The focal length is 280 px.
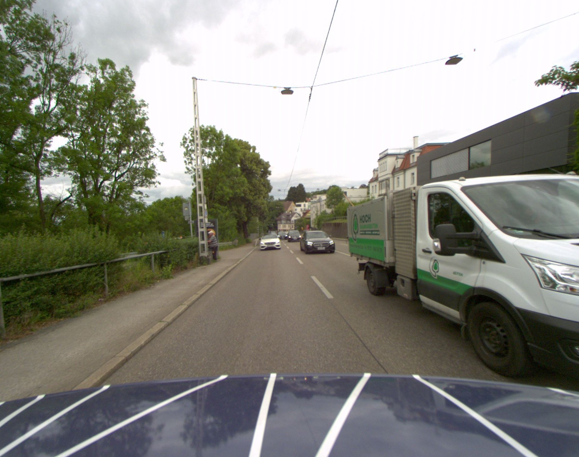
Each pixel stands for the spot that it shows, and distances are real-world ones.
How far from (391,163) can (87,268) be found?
50.2m

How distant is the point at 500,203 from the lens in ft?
14.9

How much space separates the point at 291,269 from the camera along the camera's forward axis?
11686 millimetres

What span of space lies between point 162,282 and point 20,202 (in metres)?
23.9

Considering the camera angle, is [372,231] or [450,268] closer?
[450,268]

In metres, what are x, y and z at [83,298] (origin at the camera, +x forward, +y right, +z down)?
(5.62, -4.38, 1.49)

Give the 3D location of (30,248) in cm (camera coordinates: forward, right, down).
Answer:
(490, -483, 37)

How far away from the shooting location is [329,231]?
2433 inches

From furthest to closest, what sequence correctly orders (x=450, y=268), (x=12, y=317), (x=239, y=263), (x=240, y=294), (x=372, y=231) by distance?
(x=239, y=263)
(x=240, y=294)
(x=372, y=231)
(x=12, y=317)
(x=450, y=268)

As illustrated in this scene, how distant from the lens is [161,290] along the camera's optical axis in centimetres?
804

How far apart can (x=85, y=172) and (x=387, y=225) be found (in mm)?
22340

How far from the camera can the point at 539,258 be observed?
329 cm

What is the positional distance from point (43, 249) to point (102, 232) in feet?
84.1

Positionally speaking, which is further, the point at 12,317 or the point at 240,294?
the point at 240,294

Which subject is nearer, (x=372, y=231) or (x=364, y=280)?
(x=372, y=231)

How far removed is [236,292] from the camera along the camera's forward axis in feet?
25.9

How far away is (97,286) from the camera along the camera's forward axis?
19.5ft

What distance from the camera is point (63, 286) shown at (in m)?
5.05

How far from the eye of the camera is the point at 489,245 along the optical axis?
370 cm

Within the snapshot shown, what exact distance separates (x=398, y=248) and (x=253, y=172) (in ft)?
125

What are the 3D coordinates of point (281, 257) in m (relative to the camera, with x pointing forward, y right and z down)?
(17.73, -0.58, 1.82)

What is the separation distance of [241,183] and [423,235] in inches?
1145

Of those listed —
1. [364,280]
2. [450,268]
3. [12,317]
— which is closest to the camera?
[450,268]
